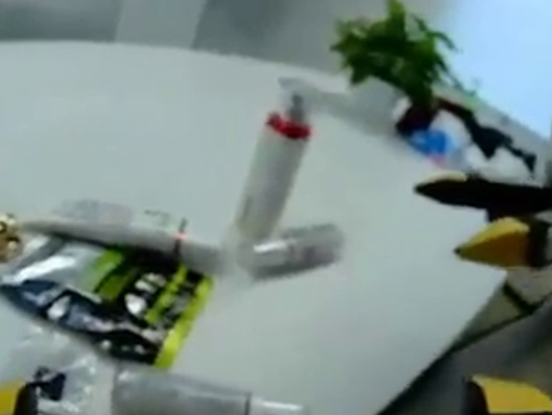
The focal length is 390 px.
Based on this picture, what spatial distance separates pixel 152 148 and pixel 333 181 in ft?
0.94

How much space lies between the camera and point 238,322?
307 mm

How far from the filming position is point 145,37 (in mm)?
2624

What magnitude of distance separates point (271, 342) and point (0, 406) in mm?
246

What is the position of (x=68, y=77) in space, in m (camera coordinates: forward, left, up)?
(0.684, 0.419, 0.273)

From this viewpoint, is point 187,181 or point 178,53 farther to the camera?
point 178,53

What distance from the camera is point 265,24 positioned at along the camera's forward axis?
2980 millimetres

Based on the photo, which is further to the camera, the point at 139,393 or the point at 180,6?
the point at 180,6

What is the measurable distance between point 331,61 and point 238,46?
97.4 cm

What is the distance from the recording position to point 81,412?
19.2 cm

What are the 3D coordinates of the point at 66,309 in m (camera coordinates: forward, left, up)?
(0.249, 0.153, -0.075)

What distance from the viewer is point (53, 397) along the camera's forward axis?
191 mm

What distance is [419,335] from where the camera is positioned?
0.36m

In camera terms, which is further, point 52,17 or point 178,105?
point 52,17

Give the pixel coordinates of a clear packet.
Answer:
(55,390)

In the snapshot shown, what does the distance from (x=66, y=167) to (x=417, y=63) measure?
93.8 centimetres

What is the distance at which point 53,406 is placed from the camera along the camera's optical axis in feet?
0.61

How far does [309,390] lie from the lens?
0.884 feet
